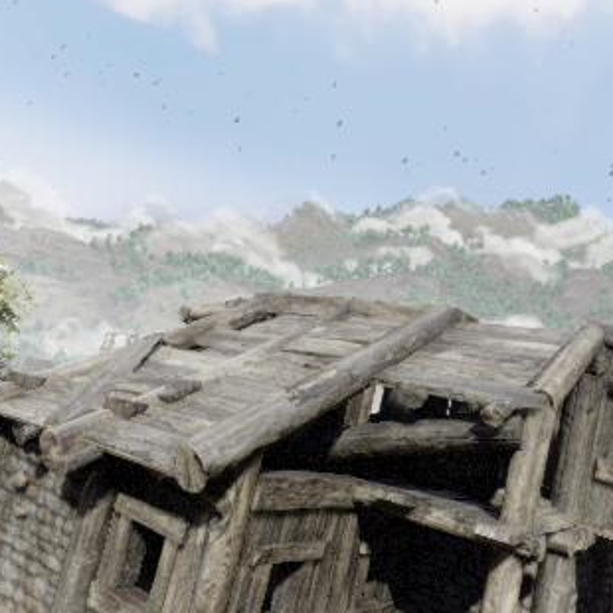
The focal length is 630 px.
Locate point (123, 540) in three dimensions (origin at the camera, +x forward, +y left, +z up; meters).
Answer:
(7.84, 2.35, -3.06)

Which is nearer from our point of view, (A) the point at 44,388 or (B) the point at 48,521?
(B) the point at 48,521

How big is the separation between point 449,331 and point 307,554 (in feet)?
14.6

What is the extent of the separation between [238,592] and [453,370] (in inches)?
164

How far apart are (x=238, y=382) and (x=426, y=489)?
3.46 metres

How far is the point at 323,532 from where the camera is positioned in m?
8.36

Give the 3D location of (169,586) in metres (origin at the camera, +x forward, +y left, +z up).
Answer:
(7.20, 1.65, -3.40)

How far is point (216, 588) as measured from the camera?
22.3ft

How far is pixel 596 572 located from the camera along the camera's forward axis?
35.1 feet

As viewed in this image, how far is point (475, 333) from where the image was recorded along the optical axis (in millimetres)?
10203

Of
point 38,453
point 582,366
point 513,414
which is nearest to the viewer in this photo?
point 513,414

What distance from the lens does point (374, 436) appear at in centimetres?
869

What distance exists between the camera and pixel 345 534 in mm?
8692

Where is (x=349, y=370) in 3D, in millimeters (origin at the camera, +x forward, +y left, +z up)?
(8405, -581, -925)

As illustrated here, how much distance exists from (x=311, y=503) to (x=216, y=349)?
12.9 ft

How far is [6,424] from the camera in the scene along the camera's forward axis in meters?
9.77

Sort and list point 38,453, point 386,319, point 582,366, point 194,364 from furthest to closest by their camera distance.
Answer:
point 386,319 > point 194,364 > point 38,453 > point 582,366

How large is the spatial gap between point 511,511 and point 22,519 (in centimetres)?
694

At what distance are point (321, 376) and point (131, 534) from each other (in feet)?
10.5

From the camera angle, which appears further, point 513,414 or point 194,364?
point 194,364

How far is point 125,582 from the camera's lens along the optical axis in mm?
7891

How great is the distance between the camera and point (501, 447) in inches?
302

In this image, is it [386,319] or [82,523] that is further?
[386,319]
